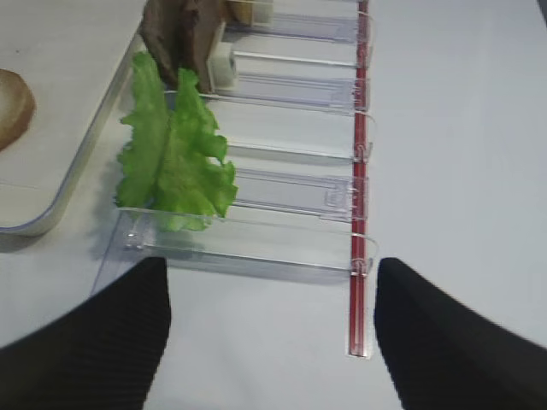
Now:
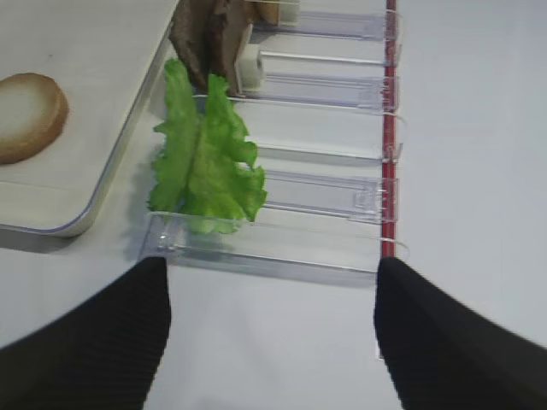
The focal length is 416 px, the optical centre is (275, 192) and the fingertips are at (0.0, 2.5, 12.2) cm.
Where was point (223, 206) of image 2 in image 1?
[193, 202]
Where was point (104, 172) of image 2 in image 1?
[71, 169]
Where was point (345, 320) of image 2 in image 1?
[318, 318]
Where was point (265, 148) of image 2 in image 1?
[238, 146]
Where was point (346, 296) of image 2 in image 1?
[318, 294]
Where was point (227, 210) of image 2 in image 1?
[197, 206]
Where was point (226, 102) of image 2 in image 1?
[196, 96]
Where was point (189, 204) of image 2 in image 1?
[158, 201]
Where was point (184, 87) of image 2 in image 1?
[153, 80]
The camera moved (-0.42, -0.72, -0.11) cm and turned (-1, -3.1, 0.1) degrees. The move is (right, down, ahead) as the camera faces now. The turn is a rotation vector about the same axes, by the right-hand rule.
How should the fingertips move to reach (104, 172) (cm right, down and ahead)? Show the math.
Match in image 1: (71, 169)
Lens distortion: small
With the camera's turn undone = (71, 169) rotated by (1, 3.1, -0.1) degrees = (98, 163)
Parallax in y = 163 - 172 = -9 px, too small to triangulate
Depth by eye ≈ 34.7 cm
Right of the camera = (x - centre x) · depth / focal length = (104 - 275) · 34.7 / 416 = -14.3 cm
Down from the camera = (y - centre y) · depth / focal length = (172 - 192) · 34.7 / 416 = -1.7 cm
From the fingertips = (right, down, depth) - fingertips = (-14.3, -1.7, 34.7) - (0.0, 2.5, 12.2) = (-14.3, -4.2, 22.5) cm
Would closing now pinch that exact spot? no
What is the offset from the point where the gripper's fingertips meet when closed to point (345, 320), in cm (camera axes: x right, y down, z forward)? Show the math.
Match in image 1: (318, 318)
Lens distortion: small
With the camera's turn undone = (318, 318) rotated by (1, 3.1, -0.1) degrees = (341, 311)
Parallax in y = 311 - 320 = -9 px, too small to triangulate
Depth by eye ≈ 28.6 cm
Right of the camera = (x - centre x) · depth / focal length = (345 - 275) · 28.6 / 416 = 4.8 cm
Down from the camera = (y - centre y) · depth / focal length = (320 - 192) · 28.6 / 416 = 8.8 cm
From the fingertips = (right, down, depth) - fingertips = (4.8, 8.8, 28.6) - (0.0, 2.5, 12.2) = (4.8, 6.3, 16.4) cm
Would closing now pinch that exact spot? no
